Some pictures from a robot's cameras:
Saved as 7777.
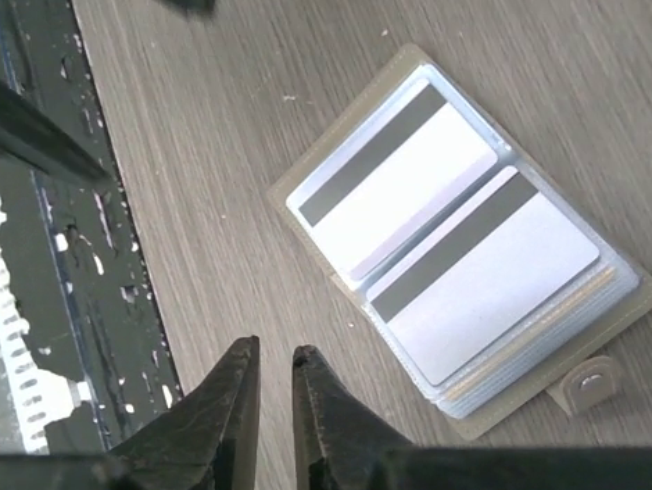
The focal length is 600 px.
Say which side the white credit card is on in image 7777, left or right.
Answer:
Right.
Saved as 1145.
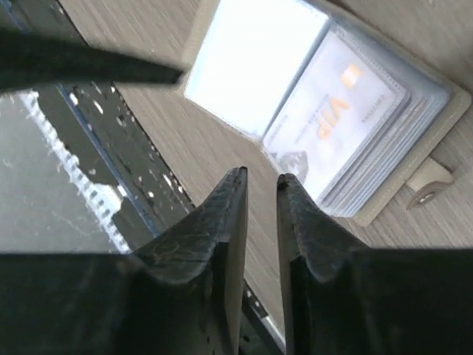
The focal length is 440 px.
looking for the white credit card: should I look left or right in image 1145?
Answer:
Right.
